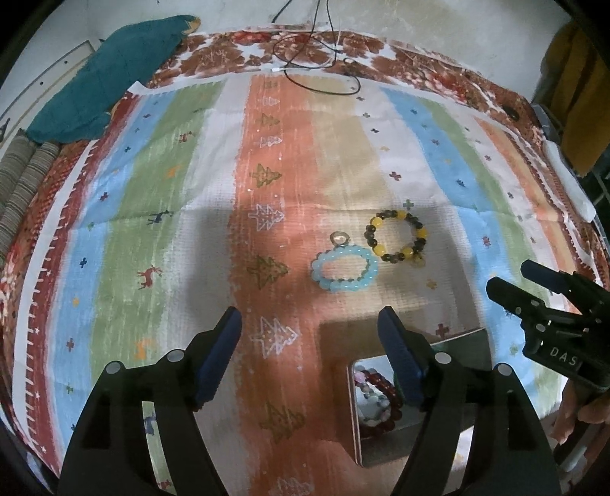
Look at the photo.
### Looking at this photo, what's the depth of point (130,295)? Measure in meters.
0.201m

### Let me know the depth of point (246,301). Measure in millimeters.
215mm

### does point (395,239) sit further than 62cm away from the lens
nope

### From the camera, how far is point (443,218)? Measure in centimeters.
29.2cm

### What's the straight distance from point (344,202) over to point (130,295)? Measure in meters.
0.280m

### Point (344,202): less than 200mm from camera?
nope

